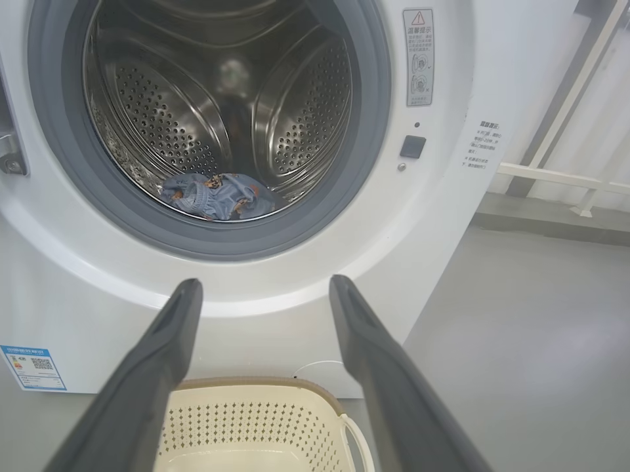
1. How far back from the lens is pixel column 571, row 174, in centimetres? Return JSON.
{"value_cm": 140.0}
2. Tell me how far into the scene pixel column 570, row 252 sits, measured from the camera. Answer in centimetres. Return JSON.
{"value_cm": 126.5}
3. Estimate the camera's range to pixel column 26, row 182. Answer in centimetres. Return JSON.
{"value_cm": 26.3}
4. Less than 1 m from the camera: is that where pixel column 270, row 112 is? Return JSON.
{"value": true}
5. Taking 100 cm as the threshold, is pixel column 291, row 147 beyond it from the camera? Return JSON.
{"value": false}
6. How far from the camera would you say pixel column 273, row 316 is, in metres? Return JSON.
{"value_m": 0.398}
